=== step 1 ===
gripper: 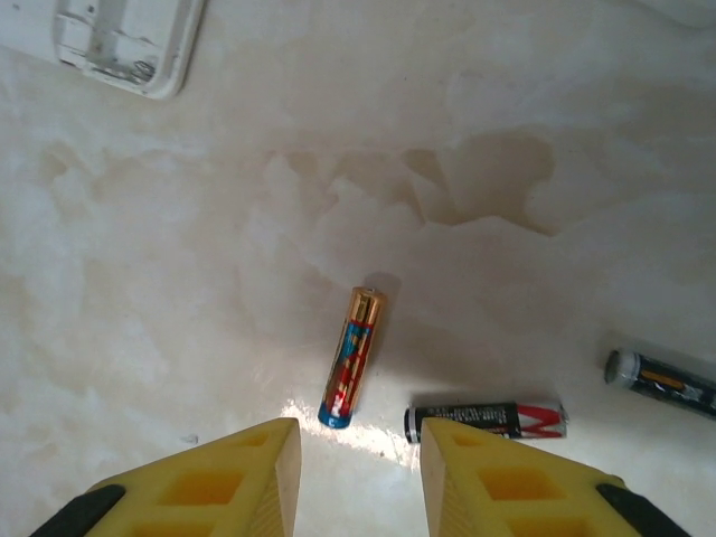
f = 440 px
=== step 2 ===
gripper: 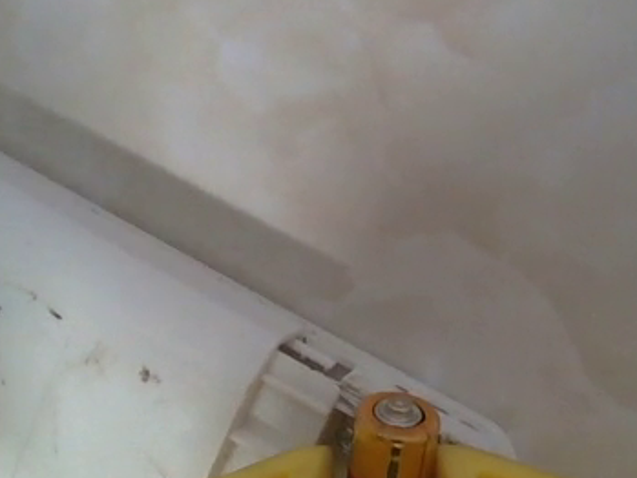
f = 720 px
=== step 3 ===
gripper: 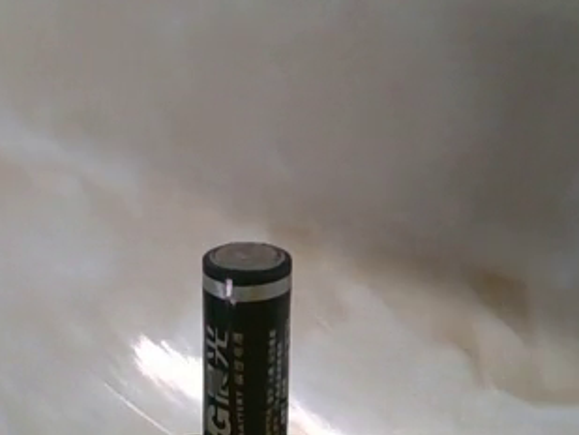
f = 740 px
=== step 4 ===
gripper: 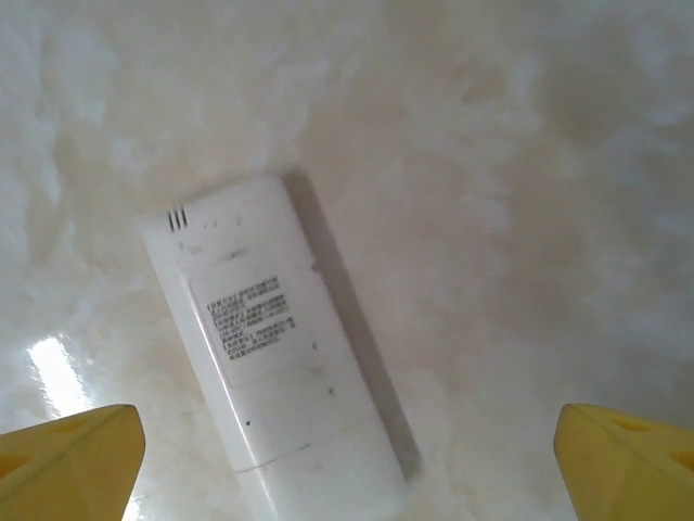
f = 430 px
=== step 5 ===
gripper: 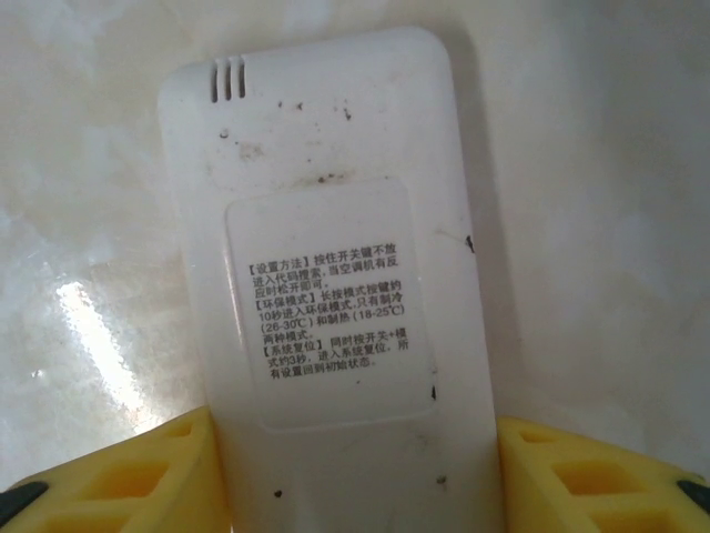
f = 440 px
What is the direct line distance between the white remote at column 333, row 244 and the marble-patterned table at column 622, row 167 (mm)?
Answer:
about 64 millimeters
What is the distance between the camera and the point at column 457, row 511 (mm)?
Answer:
about 78 millimeters
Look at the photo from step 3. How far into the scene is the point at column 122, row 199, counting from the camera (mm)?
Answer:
about 144 millimeters
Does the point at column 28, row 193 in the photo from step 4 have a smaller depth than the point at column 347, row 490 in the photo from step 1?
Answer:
no
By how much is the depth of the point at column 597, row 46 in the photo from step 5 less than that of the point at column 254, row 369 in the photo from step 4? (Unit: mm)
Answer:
56 millimeters
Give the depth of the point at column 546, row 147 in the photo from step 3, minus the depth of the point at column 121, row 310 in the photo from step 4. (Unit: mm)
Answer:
-40 millimeters
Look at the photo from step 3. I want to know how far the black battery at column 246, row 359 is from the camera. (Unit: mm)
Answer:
about 82 millimeters
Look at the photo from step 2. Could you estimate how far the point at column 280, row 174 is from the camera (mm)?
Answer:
about 110 millimeters
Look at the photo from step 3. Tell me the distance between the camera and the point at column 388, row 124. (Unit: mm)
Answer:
about 127 millimeters
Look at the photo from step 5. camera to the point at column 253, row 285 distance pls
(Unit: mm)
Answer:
about 75 millimeters
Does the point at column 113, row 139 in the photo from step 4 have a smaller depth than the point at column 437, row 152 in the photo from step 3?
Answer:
no
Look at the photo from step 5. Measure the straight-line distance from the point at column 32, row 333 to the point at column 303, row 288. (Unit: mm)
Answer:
about 66 millimeters
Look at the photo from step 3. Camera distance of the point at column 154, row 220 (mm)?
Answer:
about 142 millimeters
